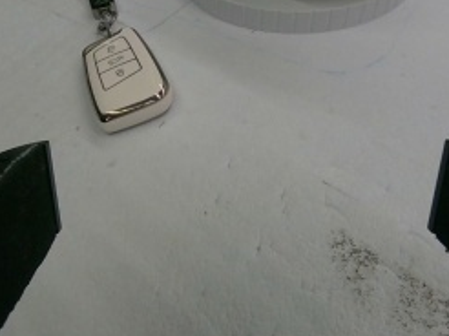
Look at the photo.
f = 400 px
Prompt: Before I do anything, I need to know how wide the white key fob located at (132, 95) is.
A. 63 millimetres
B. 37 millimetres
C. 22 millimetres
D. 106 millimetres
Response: B

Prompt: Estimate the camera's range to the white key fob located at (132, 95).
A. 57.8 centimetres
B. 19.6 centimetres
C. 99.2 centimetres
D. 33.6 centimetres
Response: B

